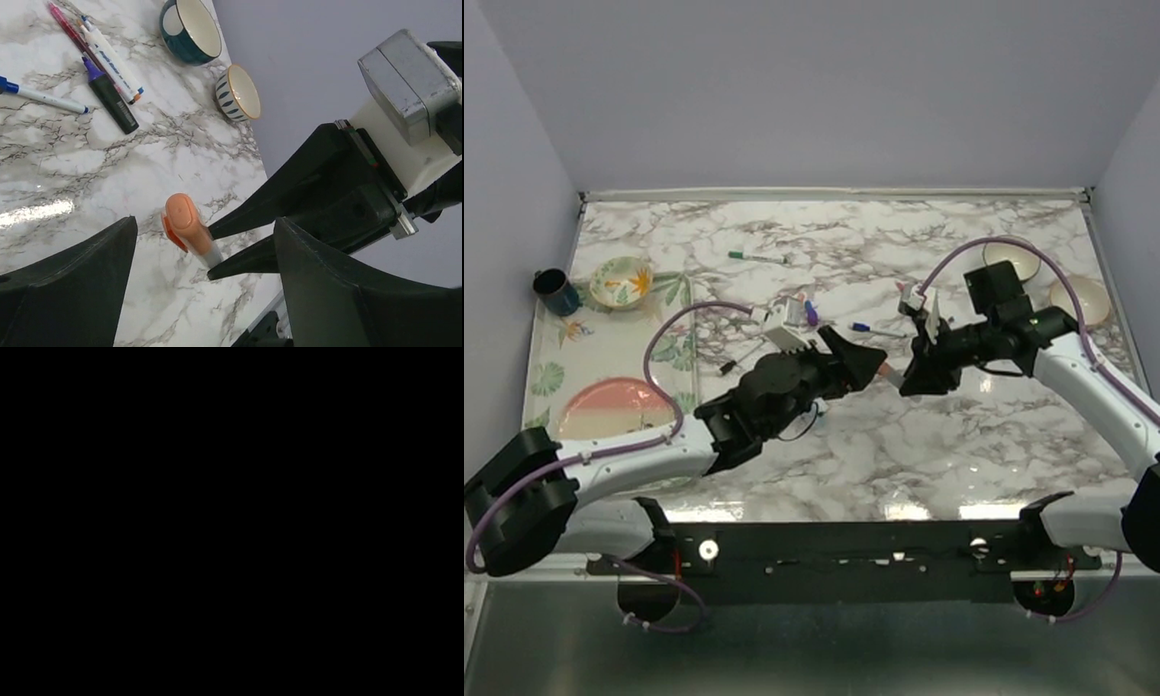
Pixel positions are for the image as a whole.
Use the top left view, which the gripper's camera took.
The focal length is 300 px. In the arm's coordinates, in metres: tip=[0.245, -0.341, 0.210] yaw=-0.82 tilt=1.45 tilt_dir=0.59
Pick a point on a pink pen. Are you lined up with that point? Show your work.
Pink pen: at (73, 32)
Spot straight below the gripper: (200, 227)
Gap right in the picture ≈ -0.036 m
Gap up in the picture ≈ 0.271 m
Picture right, in the arm's axes = (cos(yaw), sin(yaw)) = (cos(-0.82), sin(-0.82)) = (0.682, -0.731)
Picture up, in the arm's axes = (-sin(yaw), cos(yaw)) = (0.731, 0.682)
Move = gap right × picture right + gap up × picture up = -0.036 × (0.682, -0.731) + 0.271 × (0.731, 0.682) = (0.174, 0.211) m
Target = tip + move = (0.245, -0.341) + (0.174, 0.211) = (0.419, -0.130) m
Distance to move = √(0.174² + 0.211²) = 0.273 m
Lined up (within 0.02 m)? 0.273 ≥ 0.02, so no
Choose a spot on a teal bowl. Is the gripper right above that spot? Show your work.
Teal bowl: at (191, 29)
Spot straight below the gripper: (200, 227)
Gap right in the picture ≈ 0.097 m, ignoring height (the point only appears left of the landing spot because of the viewpoint)
Gap up in the picture ≈ 0.378 m
Picture right, in the arm's axes = (cos(yaw), sin(yaw)) = (cos(-0.82), sin(-0.82)) = (0.682, -0.731)
Picture up, in the arm's axes = (-sin(yaw), cos(yaw)) = (0.731, 0.682)
Move = gap right × picture right + gap up × picture up = 0.097 × (0.682, -0.731) + 0.378 × (0.731, 0.682) = (0.342, 0.187) m
Target = tip + move = (0.245, -0.341) + (0.342, 0.187) = (0.587, -0.154) m
Distance to move = √(0.342² + 0.187²) = 0.390 m
Lined up (within 0.02 m)? 0.390 ≥ 0.02, so no
